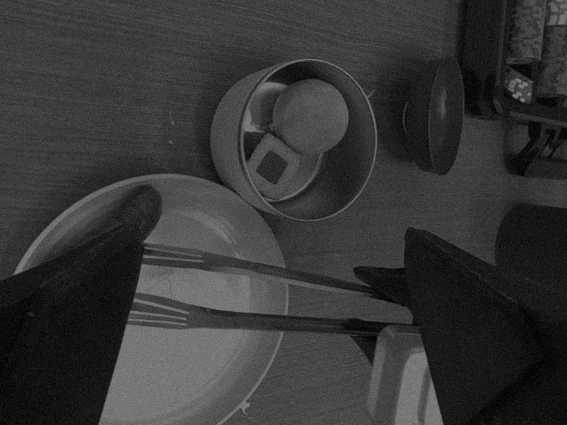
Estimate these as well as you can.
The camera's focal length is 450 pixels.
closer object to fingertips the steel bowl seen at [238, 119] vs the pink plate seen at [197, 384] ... the steel bowl
